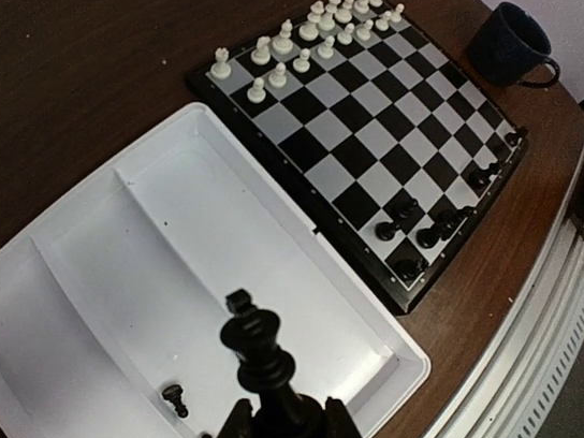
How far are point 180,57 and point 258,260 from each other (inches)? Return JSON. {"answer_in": 8.4}
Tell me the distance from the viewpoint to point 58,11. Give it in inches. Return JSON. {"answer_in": 12.3}
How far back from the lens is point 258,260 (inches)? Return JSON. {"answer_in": 10.8}
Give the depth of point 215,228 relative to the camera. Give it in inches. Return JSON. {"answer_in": 10.8}
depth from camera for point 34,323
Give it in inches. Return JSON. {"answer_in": 8.7}
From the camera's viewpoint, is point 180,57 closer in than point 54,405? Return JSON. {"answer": false}
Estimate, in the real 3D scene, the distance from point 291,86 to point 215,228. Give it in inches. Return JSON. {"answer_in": 5.7}
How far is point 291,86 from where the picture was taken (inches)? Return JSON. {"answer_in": 12.4}
